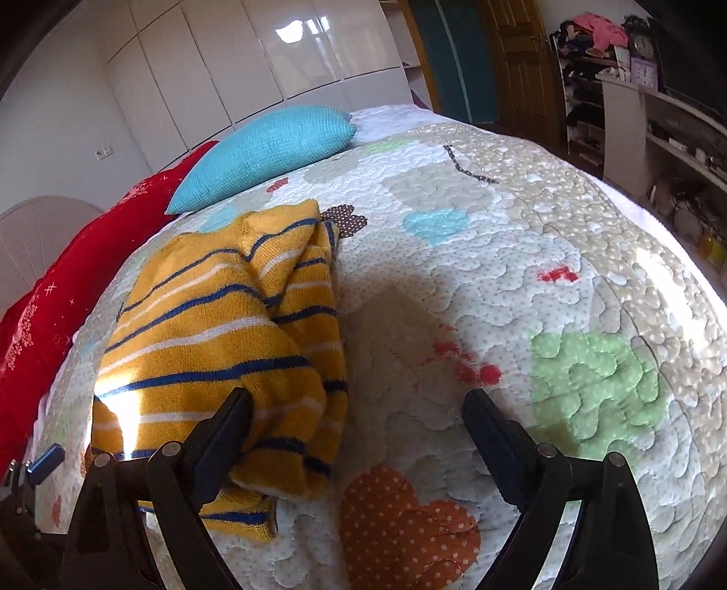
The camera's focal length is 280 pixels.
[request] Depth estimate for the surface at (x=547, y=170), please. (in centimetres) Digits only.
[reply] 21.2
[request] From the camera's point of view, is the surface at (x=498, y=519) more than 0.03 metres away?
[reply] yes
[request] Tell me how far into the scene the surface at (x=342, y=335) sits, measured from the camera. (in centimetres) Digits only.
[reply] 16.5
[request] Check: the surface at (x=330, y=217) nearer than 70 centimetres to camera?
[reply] yes
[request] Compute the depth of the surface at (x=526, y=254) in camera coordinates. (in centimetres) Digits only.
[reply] 15.8
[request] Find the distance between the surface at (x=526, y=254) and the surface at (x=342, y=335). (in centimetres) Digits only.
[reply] 13.1
